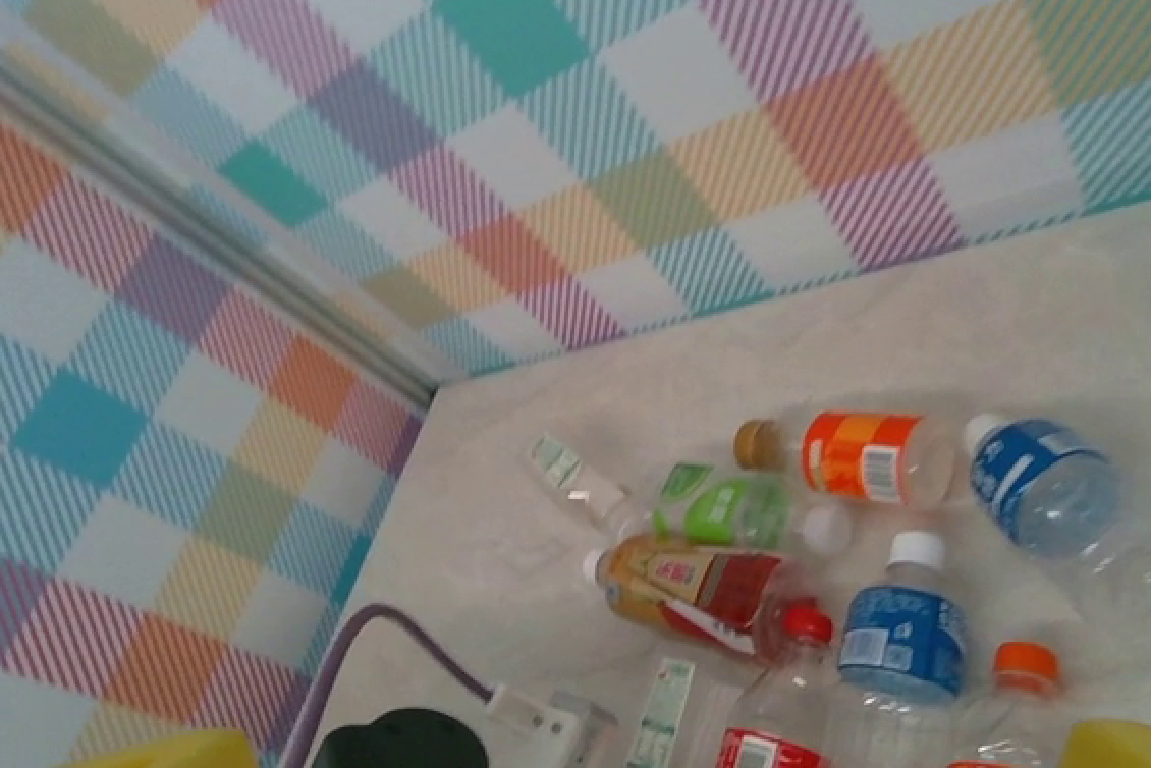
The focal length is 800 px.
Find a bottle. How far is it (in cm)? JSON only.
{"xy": [848, 453], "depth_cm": 50.2}
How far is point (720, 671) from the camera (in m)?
0.541
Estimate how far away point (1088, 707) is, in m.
0.403
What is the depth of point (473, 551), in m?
0.783
